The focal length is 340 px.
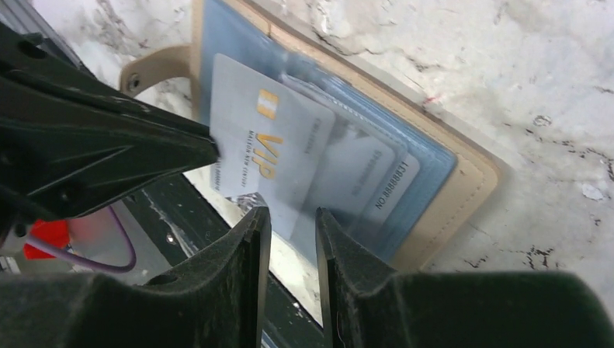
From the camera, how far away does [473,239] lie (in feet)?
0.393

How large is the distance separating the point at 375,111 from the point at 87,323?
10.6cm

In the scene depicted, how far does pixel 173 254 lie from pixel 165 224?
3.3cm

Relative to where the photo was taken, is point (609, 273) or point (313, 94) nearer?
point (609, 273)

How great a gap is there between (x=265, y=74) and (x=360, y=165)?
6.0 centimetres

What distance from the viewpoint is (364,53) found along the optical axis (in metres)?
0.124

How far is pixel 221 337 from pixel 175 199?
23.7 cm

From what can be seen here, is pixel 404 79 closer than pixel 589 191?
No

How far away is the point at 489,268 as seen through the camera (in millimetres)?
119

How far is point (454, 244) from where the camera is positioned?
12.5cm

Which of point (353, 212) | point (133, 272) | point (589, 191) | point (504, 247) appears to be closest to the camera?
point (589, 191)

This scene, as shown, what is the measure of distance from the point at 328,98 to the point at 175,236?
0.232 m

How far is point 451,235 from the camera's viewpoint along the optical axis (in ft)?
0.380

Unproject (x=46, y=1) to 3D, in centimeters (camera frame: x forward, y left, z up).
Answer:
(34.7, 27.5, 18.1)

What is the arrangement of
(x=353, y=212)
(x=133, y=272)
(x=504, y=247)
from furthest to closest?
(x=133, y=272) → (x=353, y=212) → (x=504, y=247)

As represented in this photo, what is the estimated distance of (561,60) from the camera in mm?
87

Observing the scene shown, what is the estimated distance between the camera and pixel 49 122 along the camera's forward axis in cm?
12.1

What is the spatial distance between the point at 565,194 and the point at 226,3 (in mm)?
154

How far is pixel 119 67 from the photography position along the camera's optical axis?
0.905 feet

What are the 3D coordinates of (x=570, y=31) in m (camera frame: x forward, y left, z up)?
(0.085, -0.067, 0.036)

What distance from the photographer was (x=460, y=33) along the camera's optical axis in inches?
3.98

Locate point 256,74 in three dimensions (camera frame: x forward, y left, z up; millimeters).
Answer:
(141, 21, 42)

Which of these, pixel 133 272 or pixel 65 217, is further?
pixel 133 272
